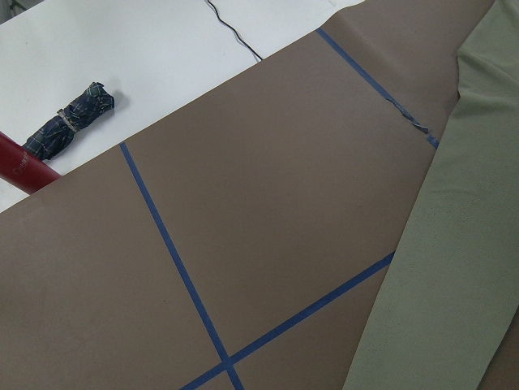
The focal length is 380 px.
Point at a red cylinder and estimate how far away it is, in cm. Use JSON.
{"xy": [21, 171], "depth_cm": 65.6}
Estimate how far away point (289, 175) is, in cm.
56.0
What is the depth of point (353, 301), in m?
0.47
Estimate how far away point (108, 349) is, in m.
0.50
